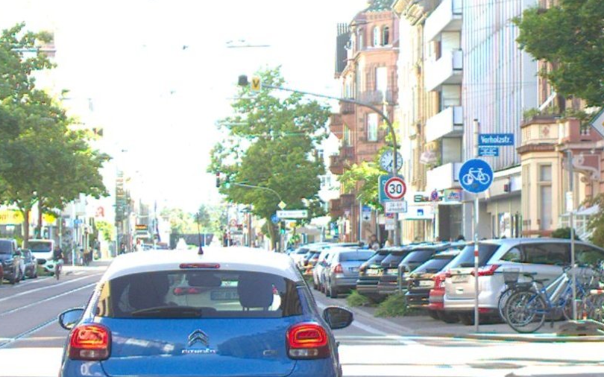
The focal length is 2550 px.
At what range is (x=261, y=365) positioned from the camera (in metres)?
14.6

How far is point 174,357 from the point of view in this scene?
47.9ft

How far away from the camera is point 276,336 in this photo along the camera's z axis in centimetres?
1465

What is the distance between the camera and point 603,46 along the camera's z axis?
5235 cm
